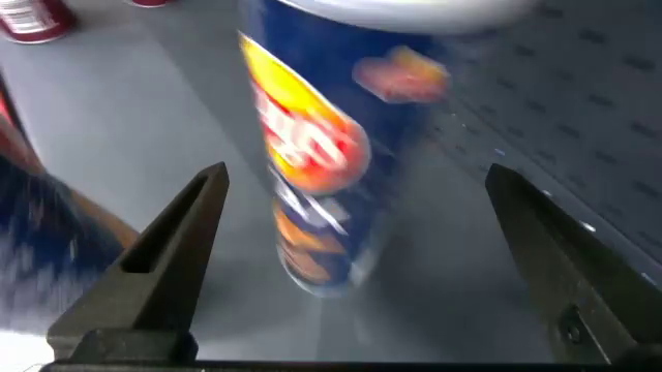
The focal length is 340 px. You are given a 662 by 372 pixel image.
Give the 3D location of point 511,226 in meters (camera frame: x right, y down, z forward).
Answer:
(0.060, 0.013, 0.109)

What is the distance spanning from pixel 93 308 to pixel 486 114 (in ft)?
0.865

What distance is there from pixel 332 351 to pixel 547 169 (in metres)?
0.190

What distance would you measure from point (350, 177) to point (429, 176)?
201 millimetres

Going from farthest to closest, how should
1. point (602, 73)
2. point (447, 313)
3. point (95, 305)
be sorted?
point (447, 313)
point (602, 73)
point (95, 305)

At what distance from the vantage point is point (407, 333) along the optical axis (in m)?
0.219

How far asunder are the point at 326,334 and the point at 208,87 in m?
0.252

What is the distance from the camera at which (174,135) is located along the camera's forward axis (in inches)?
11.78

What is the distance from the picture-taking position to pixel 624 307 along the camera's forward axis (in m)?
0.070

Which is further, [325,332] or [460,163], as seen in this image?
[460,163]

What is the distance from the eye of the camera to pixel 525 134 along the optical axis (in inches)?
9.31

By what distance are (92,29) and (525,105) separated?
16.86 inches

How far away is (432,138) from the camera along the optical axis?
1.003 ft

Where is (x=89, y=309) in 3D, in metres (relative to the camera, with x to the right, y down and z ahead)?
(-0.048, 0.025, 0.069)

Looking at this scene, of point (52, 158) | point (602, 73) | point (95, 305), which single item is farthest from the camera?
point (52, 158)

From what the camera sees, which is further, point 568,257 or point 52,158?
point 52,158

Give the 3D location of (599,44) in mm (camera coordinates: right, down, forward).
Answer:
(145, -75, 178)

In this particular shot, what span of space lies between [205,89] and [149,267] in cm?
28.3

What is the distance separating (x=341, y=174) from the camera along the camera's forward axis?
102 mm

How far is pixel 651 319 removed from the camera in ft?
0.220

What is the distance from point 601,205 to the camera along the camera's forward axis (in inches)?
8.44

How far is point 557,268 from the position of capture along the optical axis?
86 millimetres
